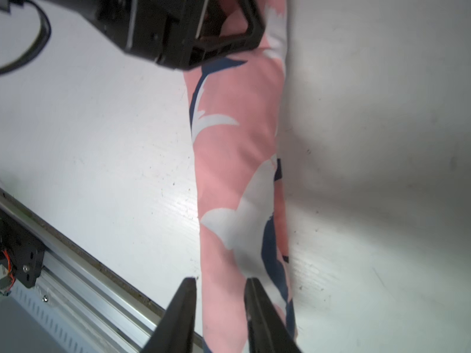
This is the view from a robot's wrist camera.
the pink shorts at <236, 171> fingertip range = 6.0 cm
